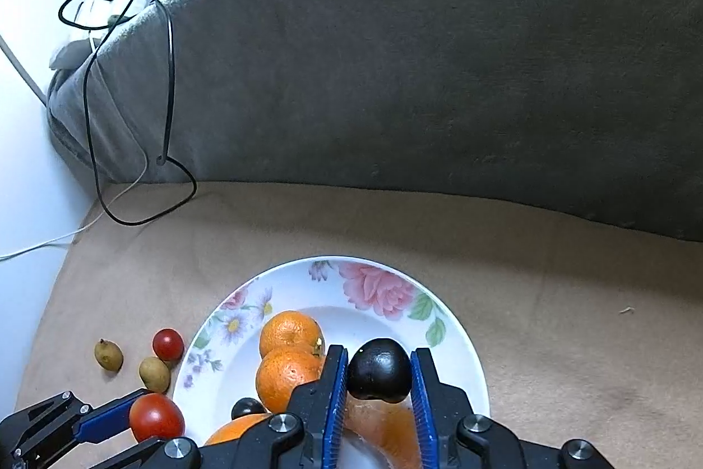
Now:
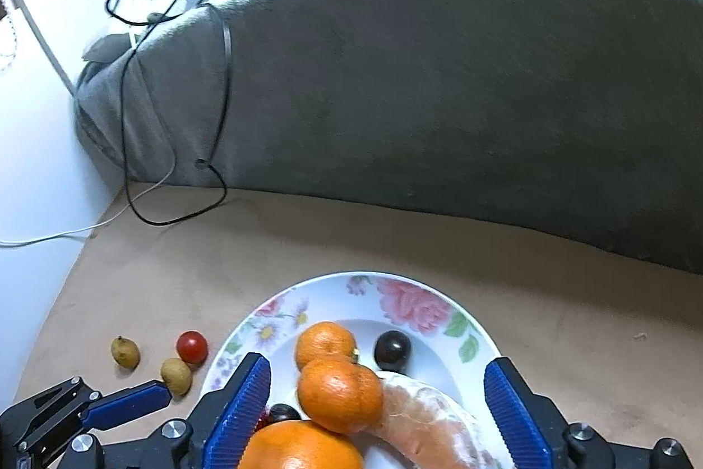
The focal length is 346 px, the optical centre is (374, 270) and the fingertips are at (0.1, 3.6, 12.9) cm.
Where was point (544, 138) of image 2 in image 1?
[506, 105]
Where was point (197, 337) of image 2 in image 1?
[172, 334]
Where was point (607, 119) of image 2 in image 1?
[573, 81]
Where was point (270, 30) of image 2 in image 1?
[215, 19]
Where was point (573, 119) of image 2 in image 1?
[536, 84]
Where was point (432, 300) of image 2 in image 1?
[395, 283]
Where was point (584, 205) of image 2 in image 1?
[559, 173]
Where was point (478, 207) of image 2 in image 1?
[447, 181]
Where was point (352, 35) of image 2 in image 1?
[296, 14]
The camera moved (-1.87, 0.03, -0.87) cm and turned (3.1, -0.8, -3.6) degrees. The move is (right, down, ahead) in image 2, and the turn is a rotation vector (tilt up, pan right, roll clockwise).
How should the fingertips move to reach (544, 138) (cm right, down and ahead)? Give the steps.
In image 1: (506, 105)
Lens distortion: too large to triangulate
Depth ≈ 15.9 cm
Right of the camera ≈ 9.1 cm
Down from the camera ≈ -7.0 cm
Offset = (right, down, depth) - fingertips = (9.1, -7.0, 15.9) - (0.1, 3.6, 12.9) = (9.0, -10.6, 3.0) cm
Between the fingers? no
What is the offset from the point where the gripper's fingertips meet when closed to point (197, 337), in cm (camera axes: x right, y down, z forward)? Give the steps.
In image 1: (172, 334)
Lens distortion: too large to triangulate
Depth ≈ 23.0 cm
Right of the camera ≈ -13.2 cm
Down from the camera ≈ 5.0 cm
Offset = (right, down, depth) - fingertips = (-13.2, 5.0, 23.0) - (0.1, 3.6, 12.9) = (-13.3, 1.4, 10.1) cm
Between the fingers? no
